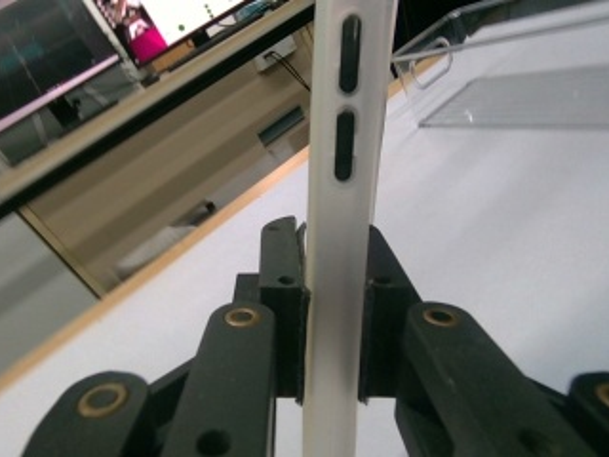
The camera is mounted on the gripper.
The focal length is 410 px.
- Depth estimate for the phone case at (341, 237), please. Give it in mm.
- 76 millimetres
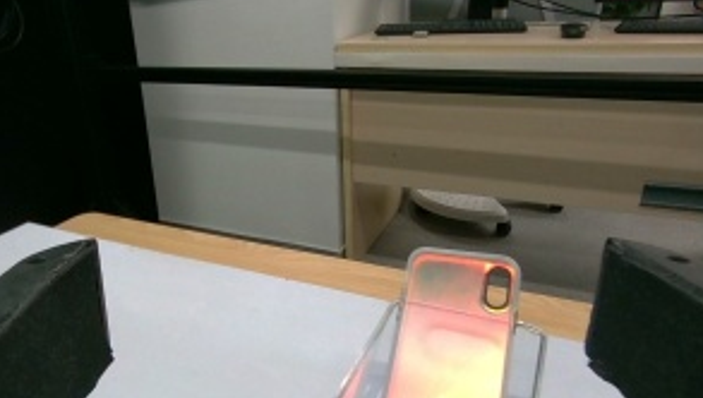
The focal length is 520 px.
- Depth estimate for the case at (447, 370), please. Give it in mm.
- 331 millimetres
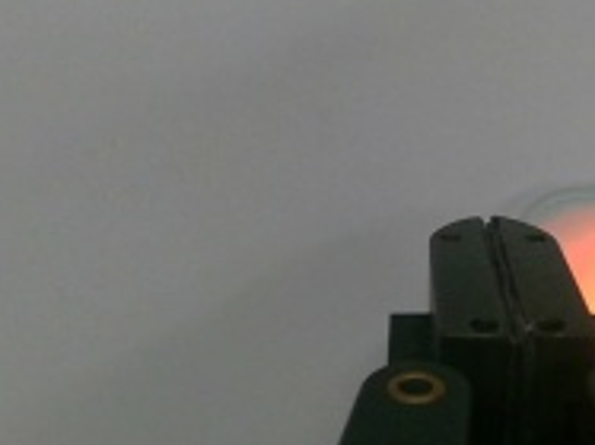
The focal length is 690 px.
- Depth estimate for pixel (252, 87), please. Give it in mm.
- 149 millimetres
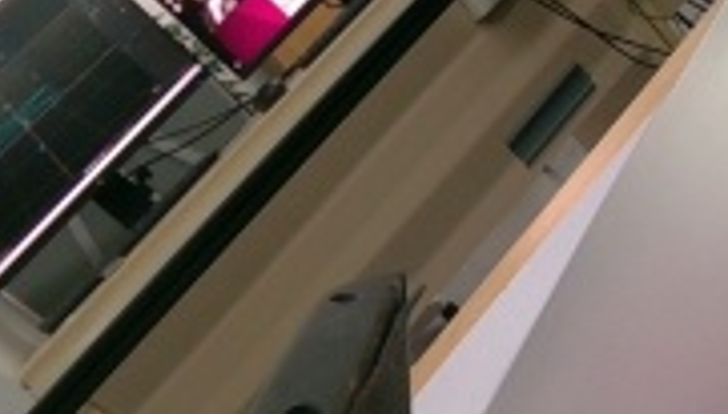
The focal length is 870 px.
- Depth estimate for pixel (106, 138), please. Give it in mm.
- 1813 millimetres
